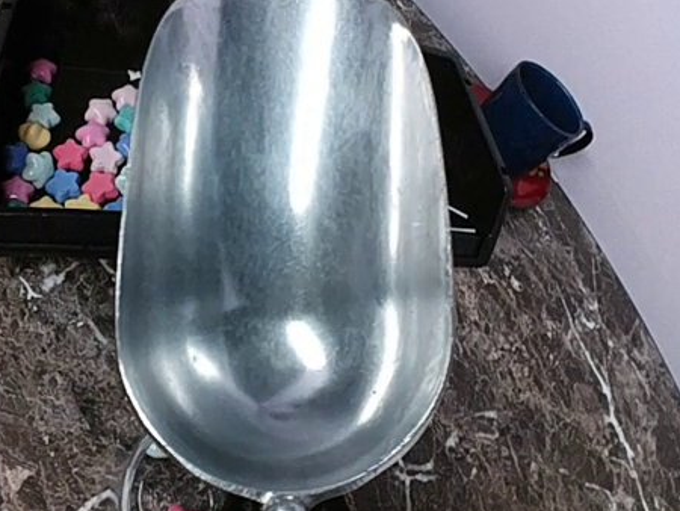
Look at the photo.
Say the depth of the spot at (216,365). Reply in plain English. Along the camera's viewing axis, the spot at (216,365) is 8.6 centimetres out.
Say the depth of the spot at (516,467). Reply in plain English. Along the camera's viewing axis, the spot at (516,467) is 36.8 centimetres out.
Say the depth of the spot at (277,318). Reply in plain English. Along the camera's viewing axis, the spot at (277,318) is 9.2 centimetres out.
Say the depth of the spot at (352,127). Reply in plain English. Along the camera's viewing axis, the spot at (352,127) is 9.7 centimetres out.
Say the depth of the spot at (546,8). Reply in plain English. Along the camera's viewing axis, the spot at (546,8) is 51.0 centimetres out.
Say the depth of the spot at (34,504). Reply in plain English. Along the camera's viewing axis, the spot at (34,504) is 21.6 centimetres out.
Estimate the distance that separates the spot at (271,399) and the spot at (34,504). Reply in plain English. Measured in 3D, the distance from the spot at (271,399) to the spot at (34,504) is 22.2 centimetres.
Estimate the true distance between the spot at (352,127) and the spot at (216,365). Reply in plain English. The spot at (352,127) and the spot at (216,365) sit about 5.0 centimetres from each other.
